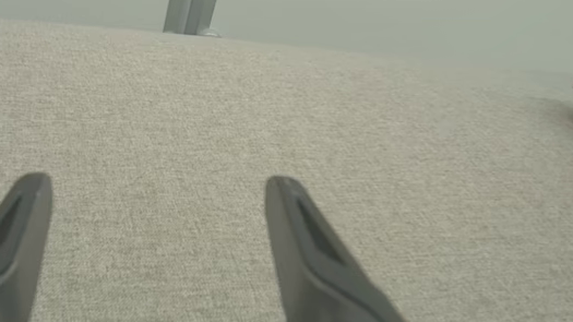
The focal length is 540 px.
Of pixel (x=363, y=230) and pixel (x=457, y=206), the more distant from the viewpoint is pixel (x=457, y=206).
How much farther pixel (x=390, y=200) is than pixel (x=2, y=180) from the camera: 8.2 centimetres.
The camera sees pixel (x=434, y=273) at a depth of 25.0 centimetres.
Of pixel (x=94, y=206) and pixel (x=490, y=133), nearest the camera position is pixel (x=94, y=206).
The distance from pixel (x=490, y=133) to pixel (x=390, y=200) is 14.2 centimetres.
